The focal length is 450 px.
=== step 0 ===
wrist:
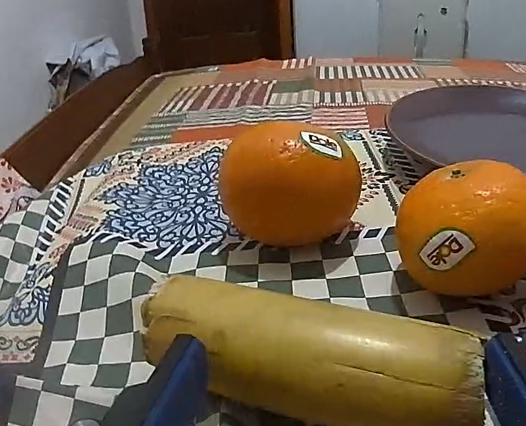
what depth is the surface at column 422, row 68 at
46.3 inches
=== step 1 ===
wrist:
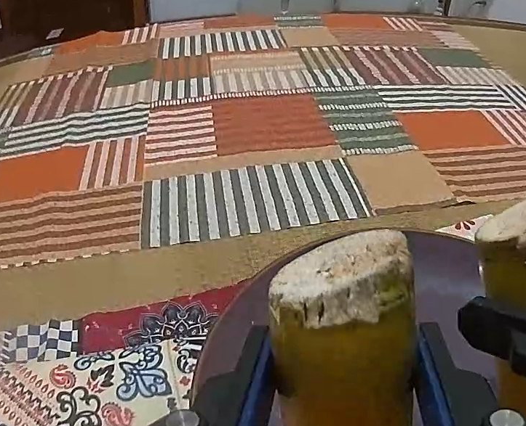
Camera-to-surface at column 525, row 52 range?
41.0 inches
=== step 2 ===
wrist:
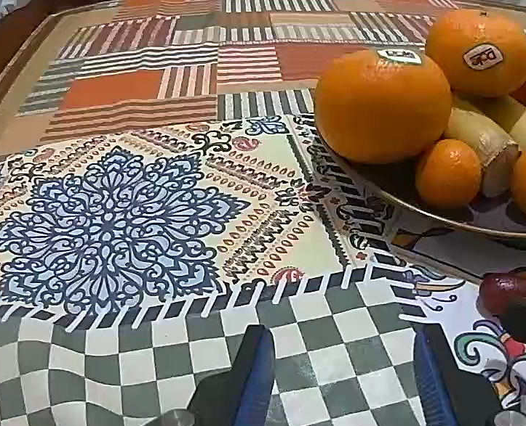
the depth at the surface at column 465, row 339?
6.5 inches
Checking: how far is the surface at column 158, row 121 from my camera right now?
25.7 inches
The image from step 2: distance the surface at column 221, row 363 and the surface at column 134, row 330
1.6 inches
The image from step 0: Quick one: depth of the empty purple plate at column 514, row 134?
11.3 inches
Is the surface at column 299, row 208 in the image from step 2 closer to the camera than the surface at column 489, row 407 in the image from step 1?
no
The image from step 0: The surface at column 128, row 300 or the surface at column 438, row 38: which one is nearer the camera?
the surface at column 128, row 300
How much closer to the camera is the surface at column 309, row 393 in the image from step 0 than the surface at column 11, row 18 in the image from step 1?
81.1 inches
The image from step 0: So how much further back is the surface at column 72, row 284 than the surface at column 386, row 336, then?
3.5 inches
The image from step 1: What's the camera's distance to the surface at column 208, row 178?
24.4 inches
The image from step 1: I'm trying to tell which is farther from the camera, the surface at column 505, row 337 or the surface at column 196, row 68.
the surface at column 196, row 68
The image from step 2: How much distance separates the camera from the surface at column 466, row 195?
7.5 inches
